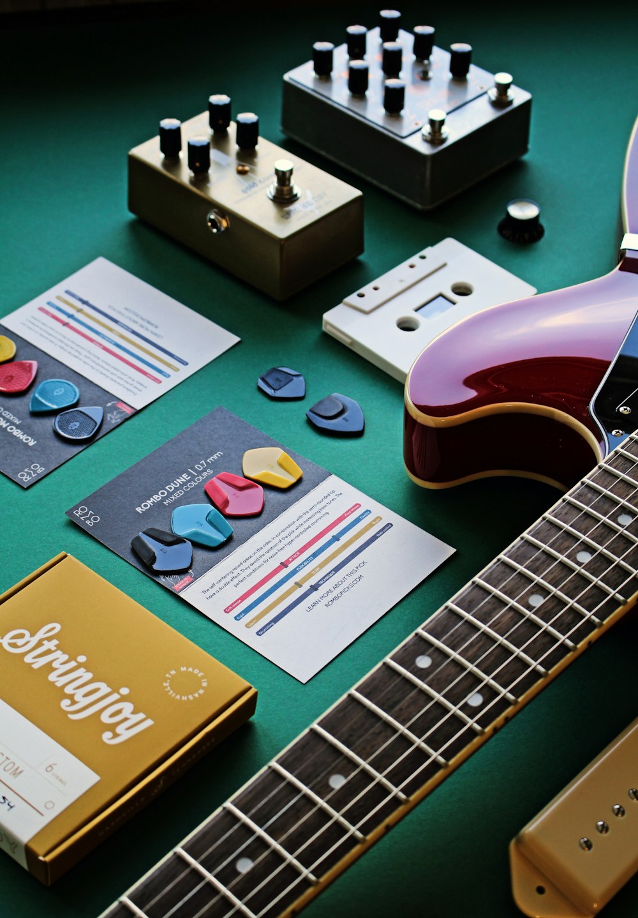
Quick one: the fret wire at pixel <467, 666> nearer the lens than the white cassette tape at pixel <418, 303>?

Yes

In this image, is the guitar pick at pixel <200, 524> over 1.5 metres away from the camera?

No

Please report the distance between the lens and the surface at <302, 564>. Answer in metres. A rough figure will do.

Around 0.77 metres.

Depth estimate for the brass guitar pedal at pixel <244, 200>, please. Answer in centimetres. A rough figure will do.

Roughly 87 centimetres from the viewpoint.

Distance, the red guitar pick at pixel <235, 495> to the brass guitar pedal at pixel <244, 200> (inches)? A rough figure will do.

Straight line: 6 inches.

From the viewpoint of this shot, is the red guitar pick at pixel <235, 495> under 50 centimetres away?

No

